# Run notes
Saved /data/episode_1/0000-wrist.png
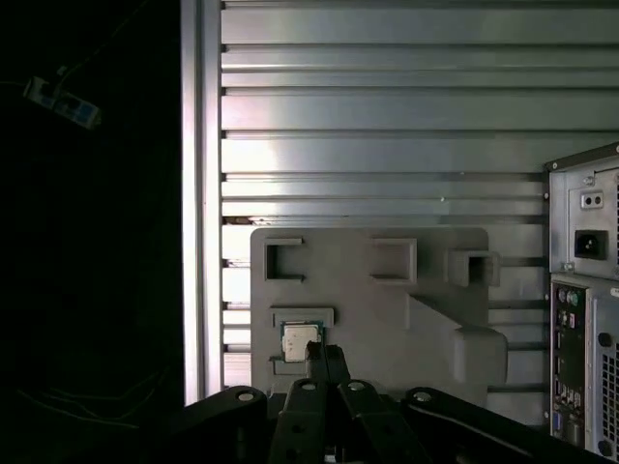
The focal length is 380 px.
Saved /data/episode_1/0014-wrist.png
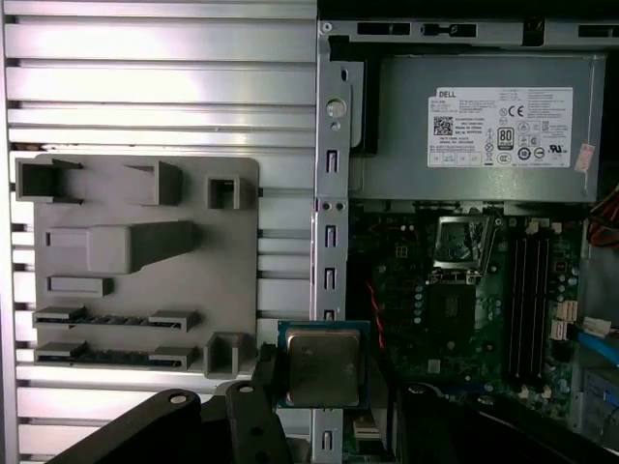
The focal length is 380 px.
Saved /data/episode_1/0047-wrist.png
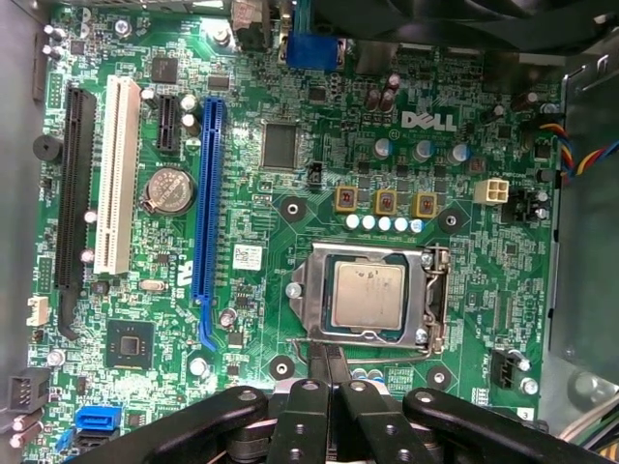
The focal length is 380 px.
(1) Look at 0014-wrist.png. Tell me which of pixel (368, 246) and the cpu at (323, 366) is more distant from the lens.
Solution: pixel (368, 246)
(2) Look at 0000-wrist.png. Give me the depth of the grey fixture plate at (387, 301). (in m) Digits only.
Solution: 0.350
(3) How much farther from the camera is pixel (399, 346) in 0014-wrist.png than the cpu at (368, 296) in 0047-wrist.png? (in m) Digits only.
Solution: 0.184
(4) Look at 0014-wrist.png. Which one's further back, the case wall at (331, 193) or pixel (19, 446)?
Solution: pixel (19, 446)
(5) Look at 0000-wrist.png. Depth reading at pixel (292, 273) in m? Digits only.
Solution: 0.351
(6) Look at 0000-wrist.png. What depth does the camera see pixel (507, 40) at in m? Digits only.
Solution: 0.348
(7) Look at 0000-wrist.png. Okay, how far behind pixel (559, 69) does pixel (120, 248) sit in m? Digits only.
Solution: 0.861
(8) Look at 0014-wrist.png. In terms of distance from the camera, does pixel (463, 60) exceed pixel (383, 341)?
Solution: No.
